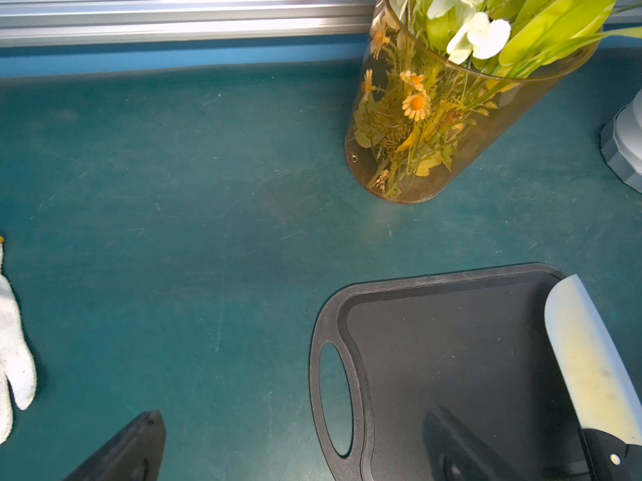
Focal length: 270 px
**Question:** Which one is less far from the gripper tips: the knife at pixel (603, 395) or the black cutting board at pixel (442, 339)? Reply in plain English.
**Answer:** The closer one is the black cutting board.

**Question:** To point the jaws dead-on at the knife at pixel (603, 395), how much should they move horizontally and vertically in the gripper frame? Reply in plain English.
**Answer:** The in-plane displacement from the gripper axis to the knife at pixel (603, 395) amounts to 10.8 inches to the right and 4.9 inches down.

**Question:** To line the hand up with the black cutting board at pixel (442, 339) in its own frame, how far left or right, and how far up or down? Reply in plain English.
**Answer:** Move the gripper 6.0 inches to the right and 4.5 inches down.

